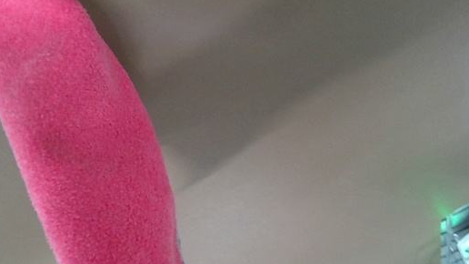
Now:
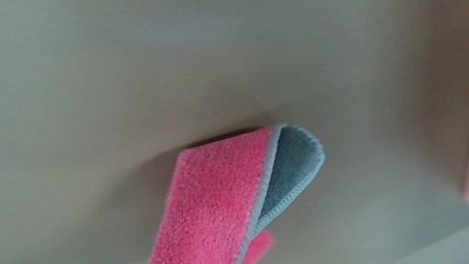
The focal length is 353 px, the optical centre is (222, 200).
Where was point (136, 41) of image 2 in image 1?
out of view
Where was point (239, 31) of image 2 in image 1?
out of view
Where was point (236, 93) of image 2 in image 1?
out of view
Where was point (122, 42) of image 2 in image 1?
out of view
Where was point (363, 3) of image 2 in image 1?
out of view
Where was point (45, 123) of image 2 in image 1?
out of view
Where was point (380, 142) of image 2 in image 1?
out of view
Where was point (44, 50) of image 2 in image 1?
out of view
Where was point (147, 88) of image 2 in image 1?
out of view
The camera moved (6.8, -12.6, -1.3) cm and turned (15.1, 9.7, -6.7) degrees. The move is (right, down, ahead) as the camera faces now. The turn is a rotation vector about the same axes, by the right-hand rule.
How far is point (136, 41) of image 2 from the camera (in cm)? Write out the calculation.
In image 1: out of view, so can't triangulate
Estimated depth ≈ 19.8 cm
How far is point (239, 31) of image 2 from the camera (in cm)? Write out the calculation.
In image 1: out of view, so can't triangulate
Estimated depth ≈ 21.0 cm
